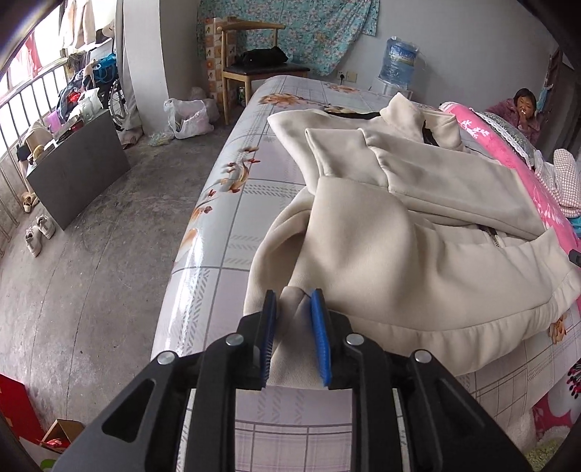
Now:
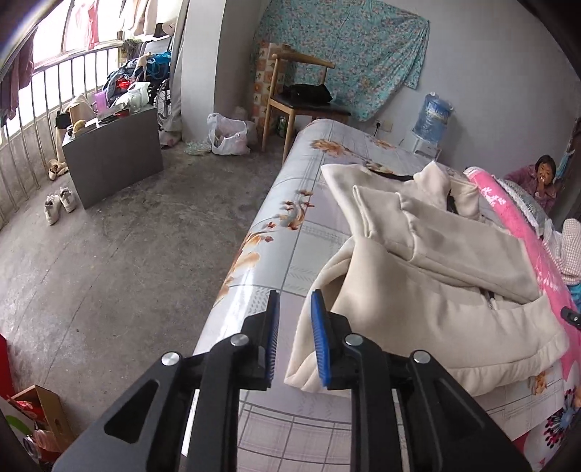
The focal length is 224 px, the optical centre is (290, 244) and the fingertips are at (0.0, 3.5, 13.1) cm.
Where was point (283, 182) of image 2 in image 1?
[229, 145]
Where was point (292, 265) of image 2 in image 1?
[234, 234]
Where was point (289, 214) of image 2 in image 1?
[231, 176]
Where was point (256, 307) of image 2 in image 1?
[195, 293]
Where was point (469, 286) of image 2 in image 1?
[465, 224]
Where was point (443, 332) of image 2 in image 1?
[445, 281]
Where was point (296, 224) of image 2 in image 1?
[238, 186]
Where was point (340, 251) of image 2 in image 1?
[290, 205]
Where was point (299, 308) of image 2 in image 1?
[244, 284]
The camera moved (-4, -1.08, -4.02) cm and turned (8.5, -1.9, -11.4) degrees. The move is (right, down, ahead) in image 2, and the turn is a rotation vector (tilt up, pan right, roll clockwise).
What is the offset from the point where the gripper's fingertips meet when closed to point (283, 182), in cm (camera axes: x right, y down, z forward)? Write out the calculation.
Match in image 1: (229, 145)
Lens distortion: too large to triangulate
Depth by eye: about 33.3 cm
Right of the camera: about -1.1 cm
Down from the camera: about -9.5 cm
Offset = (right, down, depth) - fingertips = (-1.1, -9.5, 33.3) - (0.0, 3.5, 13.1) = (-1.1, -13.0, 20.2) cm
Between the fingers? no
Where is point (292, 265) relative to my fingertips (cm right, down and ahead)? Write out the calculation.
Match in image 1: (234, 234)
Lens distortion: small
Corrected for the turn = (234, 234) rotated by (-8.5, 1.9, 11.4) degrees = (242, 257)
Parallax in x = 242 - 292 = -50 px
Pixels from centre = 242 - 290 = -48 px
Depth = (focal length * move right - pixels from centre * move ahead) / parallax = (224 * (-4) - (-48) * (-4.02)) / (-50) = (-896 - 192.96) / (-50) = -1088.96 / (-50) = 21.8 cm
Right of the camera = (x - centre x) * depth / focal length = (292 - 290) * 21.8 / 224 = 0.2 cm
Down from the camera = (y - centre y) * depth / focal length = (265 - 244) * 21.8 / 224 = 2.0 cm
Offset = (right, down, depth) - fingertips = (0.2, 2.0, 21.8) - (0.0, 3.5, 13.1) = (0.2, -1.5, 8.7) cm
Between the fingers? no
